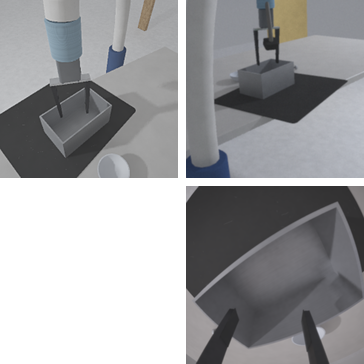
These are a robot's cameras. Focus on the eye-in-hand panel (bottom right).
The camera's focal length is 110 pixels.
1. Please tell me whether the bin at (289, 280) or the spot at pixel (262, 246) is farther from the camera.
bin at (289, 280)
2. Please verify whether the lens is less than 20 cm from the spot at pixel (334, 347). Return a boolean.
False
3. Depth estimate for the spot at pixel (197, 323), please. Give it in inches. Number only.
10.1
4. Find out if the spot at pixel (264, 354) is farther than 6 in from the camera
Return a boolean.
True
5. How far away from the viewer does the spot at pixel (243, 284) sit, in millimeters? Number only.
184
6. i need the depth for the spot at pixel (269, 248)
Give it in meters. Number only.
0.158
